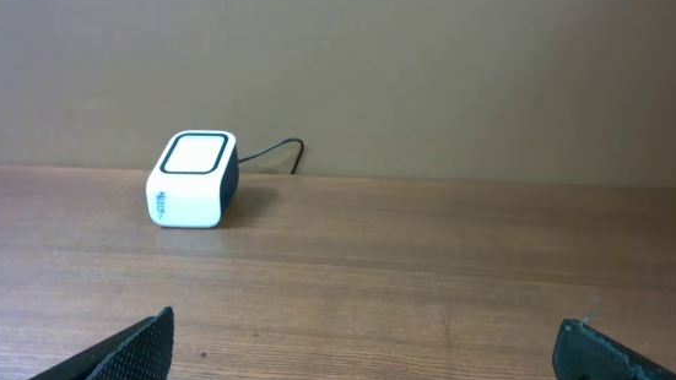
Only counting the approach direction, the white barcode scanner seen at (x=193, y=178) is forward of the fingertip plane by 36.5 centimetres.
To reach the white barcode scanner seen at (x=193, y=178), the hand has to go left.
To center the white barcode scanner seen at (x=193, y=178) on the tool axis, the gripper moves 20.5 centimetres to the left and 11.2 centimetres down.
